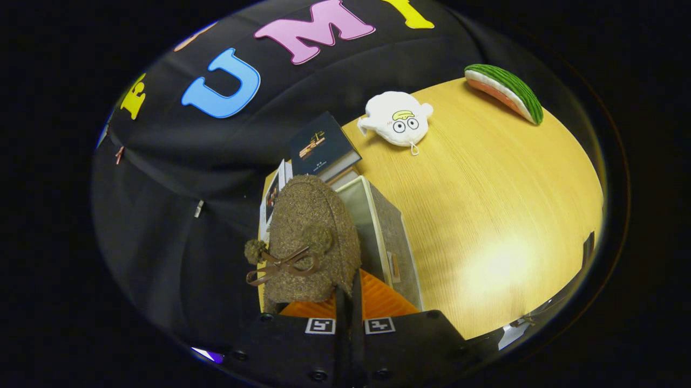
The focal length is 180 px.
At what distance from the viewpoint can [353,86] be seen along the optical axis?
555 mm

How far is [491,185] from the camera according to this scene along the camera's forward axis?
0.272 m

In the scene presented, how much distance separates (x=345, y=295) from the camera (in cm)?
10.1

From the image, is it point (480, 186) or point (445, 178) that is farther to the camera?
point (445, 178)

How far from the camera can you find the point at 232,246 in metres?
0.790

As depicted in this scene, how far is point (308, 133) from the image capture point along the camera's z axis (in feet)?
1.635

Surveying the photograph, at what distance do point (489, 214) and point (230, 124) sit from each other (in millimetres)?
911

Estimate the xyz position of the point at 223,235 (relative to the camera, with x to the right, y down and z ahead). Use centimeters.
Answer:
(-69.9, 22.1, 77.7)

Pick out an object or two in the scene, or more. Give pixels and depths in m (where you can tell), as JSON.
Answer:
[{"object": "thin brown bow", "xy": [282, 263]}, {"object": "watermelon-slice plush", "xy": [505, 91]}, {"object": "dark hardcover book", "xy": [322, 145], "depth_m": 0.417}, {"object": "light wood-grain bench", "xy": [486, 215], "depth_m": 0.260}]

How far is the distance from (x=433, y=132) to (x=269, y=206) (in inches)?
21.50

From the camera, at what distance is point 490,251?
0.227 m

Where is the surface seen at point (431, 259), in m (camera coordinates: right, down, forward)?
(0.151, 0.125, 0.289)

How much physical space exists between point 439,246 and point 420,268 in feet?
0.198

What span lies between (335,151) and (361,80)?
44.6 cm

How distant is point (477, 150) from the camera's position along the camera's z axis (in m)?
0.315

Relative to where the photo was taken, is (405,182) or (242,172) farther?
(242,172)

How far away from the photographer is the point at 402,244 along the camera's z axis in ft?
0.867

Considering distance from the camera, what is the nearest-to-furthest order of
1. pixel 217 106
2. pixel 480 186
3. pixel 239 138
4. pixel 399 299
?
pixel 399 299 < pixel 480 186 < pixel 217 106 < pixel 239 138
